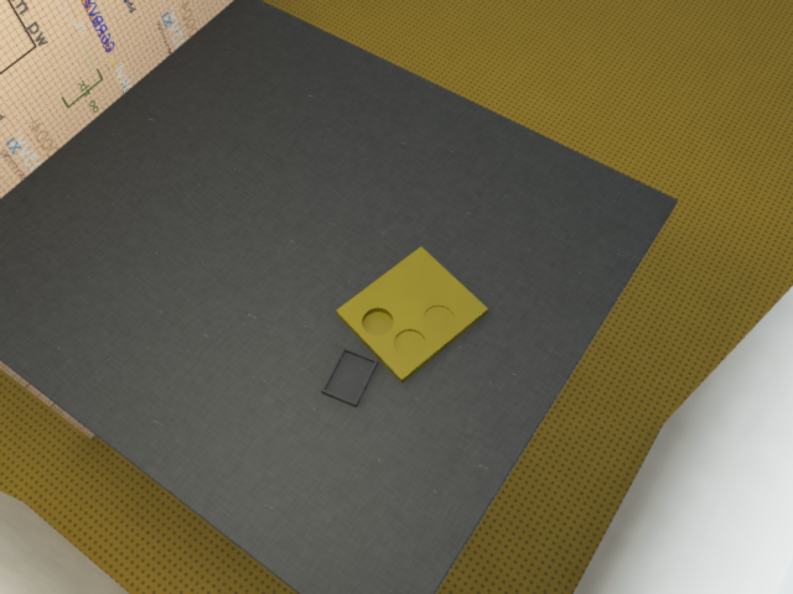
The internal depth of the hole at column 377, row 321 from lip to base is 0.014 m.
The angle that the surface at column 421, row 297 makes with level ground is 0°.
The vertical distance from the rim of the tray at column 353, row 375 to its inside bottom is 0.008 m.
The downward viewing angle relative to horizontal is 61°.
